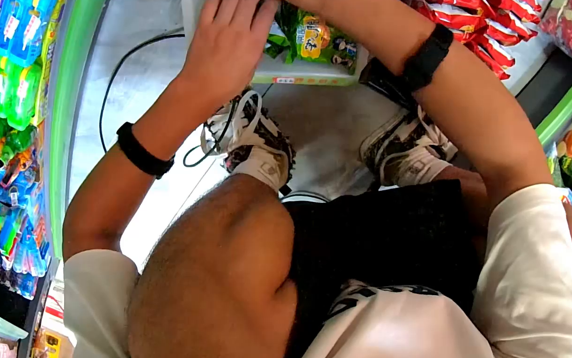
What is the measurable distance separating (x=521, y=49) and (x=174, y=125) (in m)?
0.70

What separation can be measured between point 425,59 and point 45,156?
1.733 ft

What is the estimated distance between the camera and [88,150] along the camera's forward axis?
548mm

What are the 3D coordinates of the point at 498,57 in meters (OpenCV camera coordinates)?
(0.310, -0.158, 0.300)

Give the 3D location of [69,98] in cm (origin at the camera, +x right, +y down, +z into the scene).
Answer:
(-30.4, -10.4, 30.9)

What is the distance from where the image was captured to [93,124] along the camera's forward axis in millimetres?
508

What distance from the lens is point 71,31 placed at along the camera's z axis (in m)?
0.23

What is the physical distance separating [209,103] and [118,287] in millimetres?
221

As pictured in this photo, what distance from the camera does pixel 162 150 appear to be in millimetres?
311

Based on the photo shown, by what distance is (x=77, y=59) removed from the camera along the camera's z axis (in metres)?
0.27

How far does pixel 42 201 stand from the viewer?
420 mm

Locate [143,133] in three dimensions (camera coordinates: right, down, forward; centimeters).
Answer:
(-16.4, -4.9, 30.0)

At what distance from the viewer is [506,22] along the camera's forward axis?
24.9cm

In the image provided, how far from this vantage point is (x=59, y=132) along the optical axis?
1.110 ft

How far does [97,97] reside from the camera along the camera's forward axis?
1.525 feet

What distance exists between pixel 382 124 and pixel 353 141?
0.07m
